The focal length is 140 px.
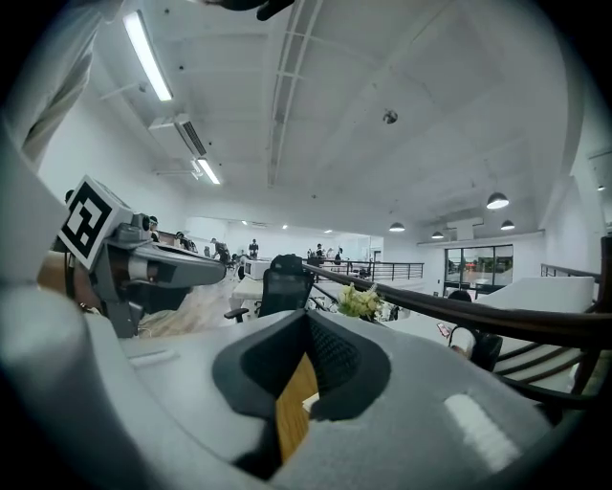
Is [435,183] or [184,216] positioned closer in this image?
[435,183]

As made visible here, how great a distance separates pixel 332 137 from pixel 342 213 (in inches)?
97.85

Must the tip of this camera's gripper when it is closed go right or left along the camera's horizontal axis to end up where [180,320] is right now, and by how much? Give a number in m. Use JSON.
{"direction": "left", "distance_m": 1.979}

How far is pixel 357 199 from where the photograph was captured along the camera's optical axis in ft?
14.96

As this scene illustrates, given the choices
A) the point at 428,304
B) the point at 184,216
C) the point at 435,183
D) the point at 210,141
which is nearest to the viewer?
the point at 428,304

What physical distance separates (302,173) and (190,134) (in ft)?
9.17

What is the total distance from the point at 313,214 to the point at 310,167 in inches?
56.83

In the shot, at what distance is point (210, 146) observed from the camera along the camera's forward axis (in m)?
2.57

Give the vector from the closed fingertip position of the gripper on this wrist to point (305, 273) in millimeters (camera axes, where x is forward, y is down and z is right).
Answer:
(1163, 240, -2)

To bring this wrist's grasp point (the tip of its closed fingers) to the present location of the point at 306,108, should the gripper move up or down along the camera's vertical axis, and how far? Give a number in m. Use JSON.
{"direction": "up", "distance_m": 2.216}

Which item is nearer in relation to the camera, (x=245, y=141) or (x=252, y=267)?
(x=252, y=267)

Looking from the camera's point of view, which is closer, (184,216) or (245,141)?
(245,141)

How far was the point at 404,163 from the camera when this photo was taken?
9.130 ft

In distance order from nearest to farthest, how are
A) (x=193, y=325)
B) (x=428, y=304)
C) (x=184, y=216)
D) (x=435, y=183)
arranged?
1. (x=428, y=304)
2. (x=193, y=325)
3. (x=435, y=183)
4. (x=184, y=216)

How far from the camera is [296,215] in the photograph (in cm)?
443.1

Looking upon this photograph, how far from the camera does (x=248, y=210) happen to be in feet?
13.94

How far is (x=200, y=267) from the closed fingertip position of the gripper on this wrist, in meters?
0.11

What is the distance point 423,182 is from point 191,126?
5.19 meters

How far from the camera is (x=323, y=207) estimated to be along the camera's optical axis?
4.49 meters

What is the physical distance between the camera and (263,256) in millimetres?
4511

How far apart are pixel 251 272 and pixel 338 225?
332.7cm

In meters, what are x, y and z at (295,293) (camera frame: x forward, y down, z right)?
(1.236, 0.469, -0.102)

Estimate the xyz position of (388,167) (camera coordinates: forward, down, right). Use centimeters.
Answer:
(303.1, -179.4, 200.7)

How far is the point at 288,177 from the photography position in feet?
13.13

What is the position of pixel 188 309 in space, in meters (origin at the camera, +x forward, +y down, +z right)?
(2.082, 1.277, -2.170)

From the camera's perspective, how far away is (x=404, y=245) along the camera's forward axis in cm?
507.7

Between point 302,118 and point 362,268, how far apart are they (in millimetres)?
4988
